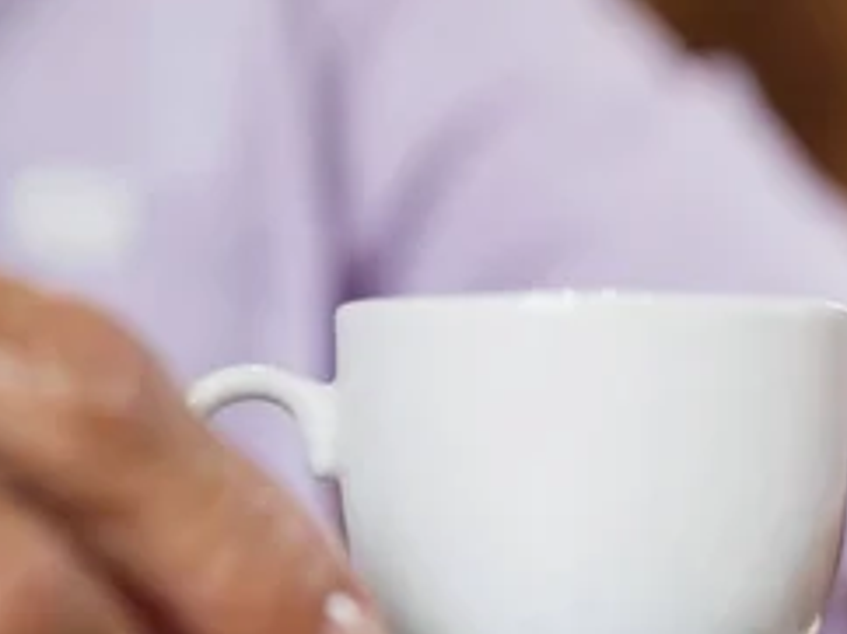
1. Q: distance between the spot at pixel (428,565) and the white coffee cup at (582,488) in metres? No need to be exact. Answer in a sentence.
distance from the spot at pixel (428,565) to the white coffee cup at (582,488) is roughly 0.03 meters
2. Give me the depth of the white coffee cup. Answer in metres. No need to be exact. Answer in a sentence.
The white coffee cup sits 0.50 meters from the camera.
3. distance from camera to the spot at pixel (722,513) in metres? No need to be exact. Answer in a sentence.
The camera's distance to the spot at pixel (722,513) comes out to 0.51 meters.
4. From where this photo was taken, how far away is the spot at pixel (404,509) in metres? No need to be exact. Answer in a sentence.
The spot at pixel (404,509) is at a depth of 0.51 meters.
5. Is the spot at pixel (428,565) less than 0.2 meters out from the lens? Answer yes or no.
no
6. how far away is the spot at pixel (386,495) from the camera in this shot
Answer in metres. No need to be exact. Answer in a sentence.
Seen from the camera, the spot at pixel (386,495) lies at a depth of 0.51 meters.
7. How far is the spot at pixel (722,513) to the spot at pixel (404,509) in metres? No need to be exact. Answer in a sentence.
The direct distance between the spot at pixel (722,513) and the spot at pixel (404,509) works out to 0.05 meters.
